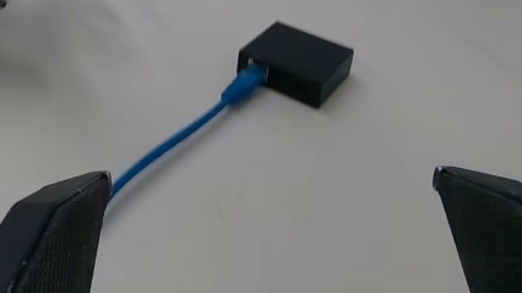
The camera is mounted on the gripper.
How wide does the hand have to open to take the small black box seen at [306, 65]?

about 58 mm

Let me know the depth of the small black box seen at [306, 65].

about 271 mm

